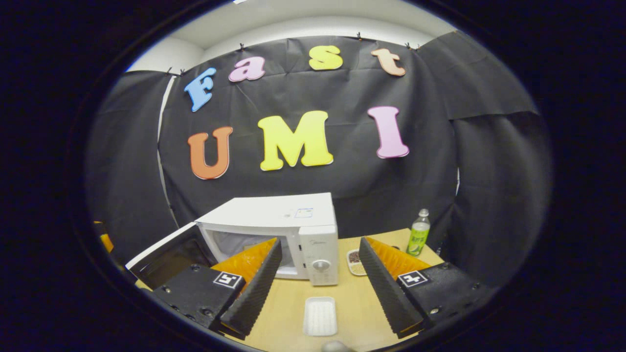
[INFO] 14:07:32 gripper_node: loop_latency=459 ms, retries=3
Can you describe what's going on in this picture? A two-fingered gripper reaches over a wooden table holding a white microwave with its door open, a bottle and a small white tray, with colourful letters on a black curtain behind.
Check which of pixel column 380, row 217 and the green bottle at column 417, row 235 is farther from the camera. Pixel column 380, row 217.
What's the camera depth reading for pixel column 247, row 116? 71.1cm.
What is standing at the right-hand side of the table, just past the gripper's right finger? It's a bottle with a green label.
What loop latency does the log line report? The log line reports a loop latency of 459 ms.
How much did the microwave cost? The photo doesn't show what the microwave cost, so I can't tell.
